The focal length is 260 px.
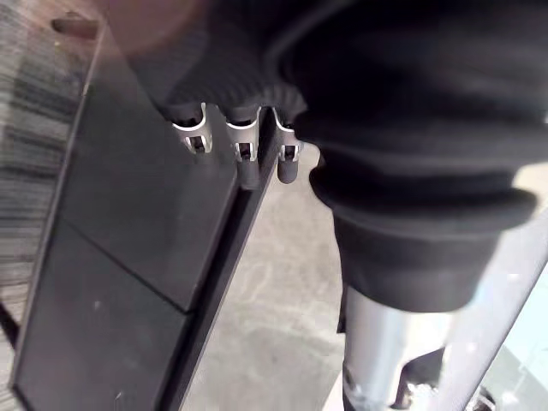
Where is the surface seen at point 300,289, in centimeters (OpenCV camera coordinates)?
(1.9, 7.5, 25.7)

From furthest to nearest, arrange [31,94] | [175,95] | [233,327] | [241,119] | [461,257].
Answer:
1. [31,94]
2. [233,327]
3. [241,119]
4. [175,95]
5. [461,257]

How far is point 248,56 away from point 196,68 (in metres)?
0.02

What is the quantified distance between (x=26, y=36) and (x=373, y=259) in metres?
0.74

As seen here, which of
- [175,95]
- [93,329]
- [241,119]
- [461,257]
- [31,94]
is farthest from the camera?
[31,94]

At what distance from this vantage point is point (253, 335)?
10.95 inches

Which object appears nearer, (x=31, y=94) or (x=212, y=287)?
(x=212, y=287)

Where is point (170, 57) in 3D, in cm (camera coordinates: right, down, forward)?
(-2.9, -4.1, 6.8)

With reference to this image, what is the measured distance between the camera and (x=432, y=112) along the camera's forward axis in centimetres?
4.6

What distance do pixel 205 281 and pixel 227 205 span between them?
0.09 meters

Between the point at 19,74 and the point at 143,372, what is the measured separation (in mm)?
597

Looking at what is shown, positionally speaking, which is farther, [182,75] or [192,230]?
[192,230]

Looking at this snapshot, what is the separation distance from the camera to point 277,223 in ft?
0.87

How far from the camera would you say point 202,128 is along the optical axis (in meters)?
0.13

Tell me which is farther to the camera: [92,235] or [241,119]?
[92,235]

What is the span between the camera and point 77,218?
40.8cm

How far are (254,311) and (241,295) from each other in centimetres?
2.2

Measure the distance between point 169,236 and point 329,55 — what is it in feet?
1.05

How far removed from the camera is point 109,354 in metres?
0.38

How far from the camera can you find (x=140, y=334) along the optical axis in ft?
1.14

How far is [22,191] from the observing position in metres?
0.58

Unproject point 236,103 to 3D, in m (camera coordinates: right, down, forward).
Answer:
(-0.014, -0.035, 0.082)

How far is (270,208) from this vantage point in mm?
270
